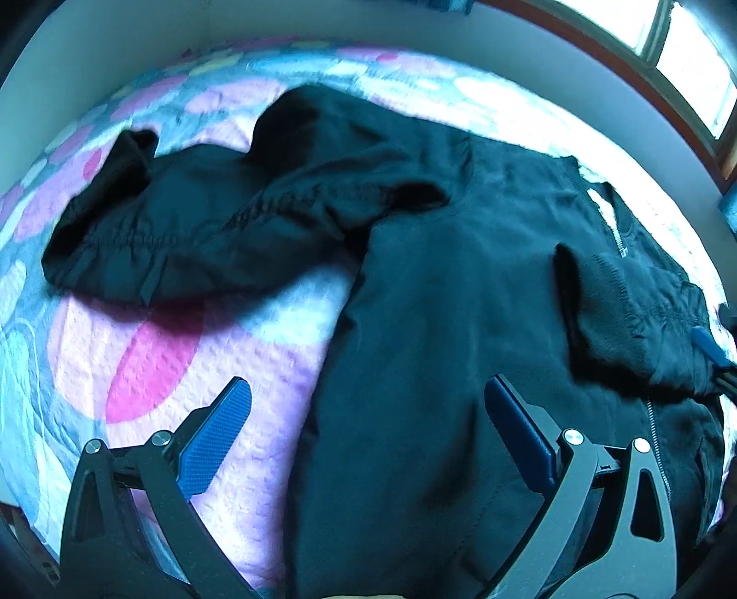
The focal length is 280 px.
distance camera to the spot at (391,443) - 3.8 in
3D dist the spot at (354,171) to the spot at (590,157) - 18.3 in
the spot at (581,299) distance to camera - 5.5 in
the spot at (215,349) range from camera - 4.7 in
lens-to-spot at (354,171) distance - 5.9 in
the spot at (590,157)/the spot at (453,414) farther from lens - the spot at (590,157)
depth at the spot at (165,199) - 5.8 in
